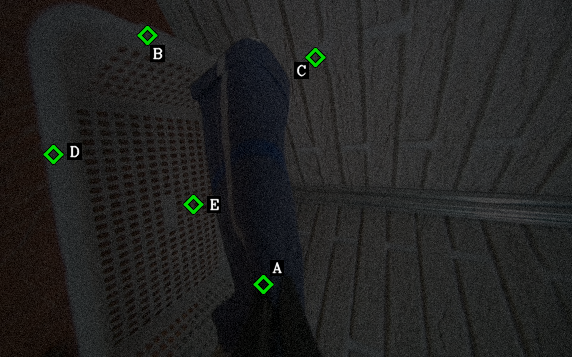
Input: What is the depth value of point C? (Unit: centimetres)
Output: I'd say 27.9 cm.
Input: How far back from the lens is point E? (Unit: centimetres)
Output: Looks like 31.3 cm.
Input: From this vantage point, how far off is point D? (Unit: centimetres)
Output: Somewhere near 11.6 cm.
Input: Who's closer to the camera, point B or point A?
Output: The closer one is point A.
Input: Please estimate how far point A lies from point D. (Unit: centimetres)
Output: The distance is about 14.1 cm.
